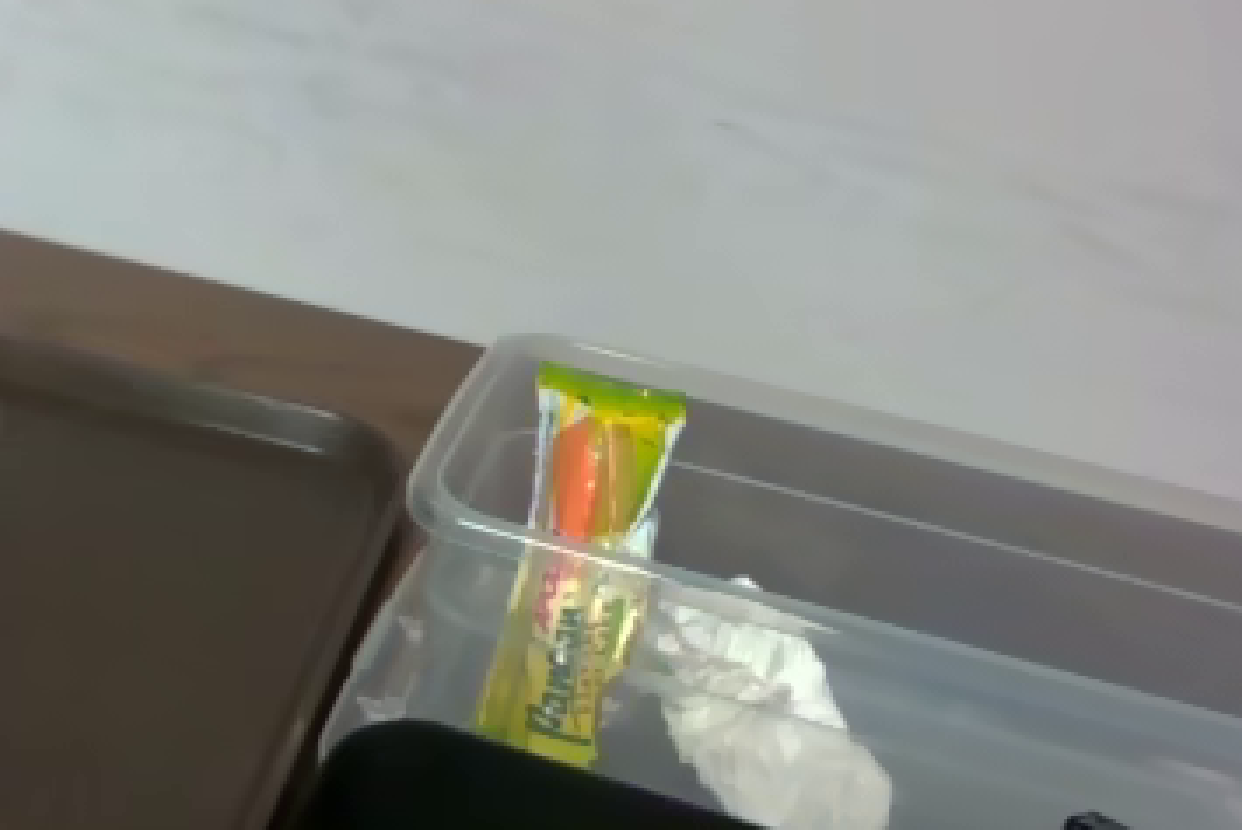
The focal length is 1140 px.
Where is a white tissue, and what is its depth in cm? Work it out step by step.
Position in the image: (760, 730)
Endpoints: (689, 763), (828, 681)
Apparent size = √((828 - 689)² + (763 - 681)²) = 161 px
Physical size ≈ 4.6 cm
Distance from the camera = focal length · physical size / apparent size = 1140 · 4.6 / 161 = 32.6 cm
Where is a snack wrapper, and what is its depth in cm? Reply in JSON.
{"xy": [614, 425], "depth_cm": 34.9}
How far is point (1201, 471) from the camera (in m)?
0.56
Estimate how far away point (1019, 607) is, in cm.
39.9
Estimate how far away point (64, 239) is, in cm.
64.5
